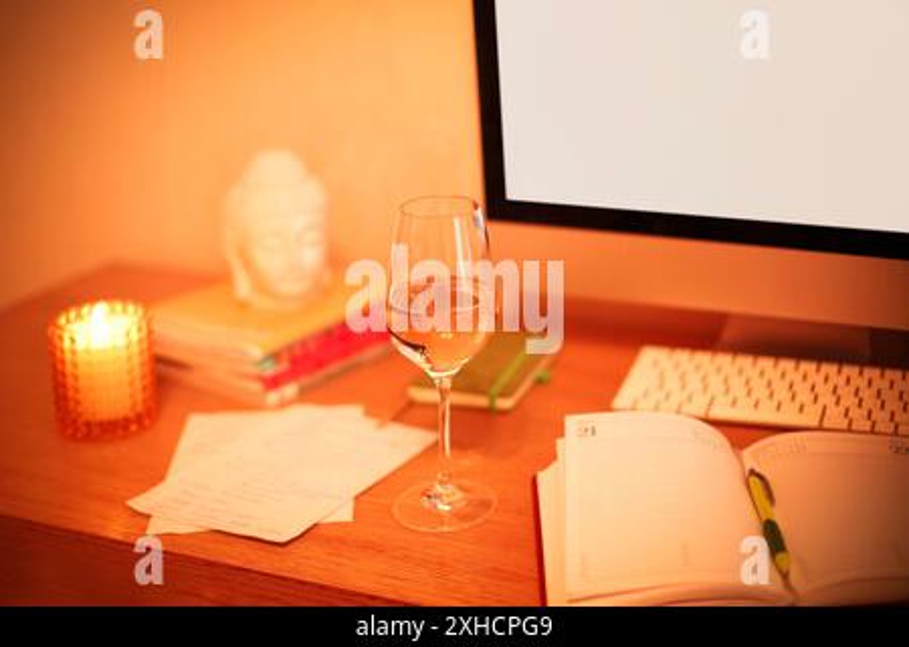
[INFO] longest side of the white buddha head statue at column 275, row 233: 5 inches
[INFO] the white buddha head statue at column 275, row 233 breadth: 3 inches
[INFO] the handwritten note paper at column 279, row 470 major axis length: 8 inches
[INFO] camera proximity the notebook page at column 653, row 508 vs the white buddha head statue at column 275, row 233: The notebook page
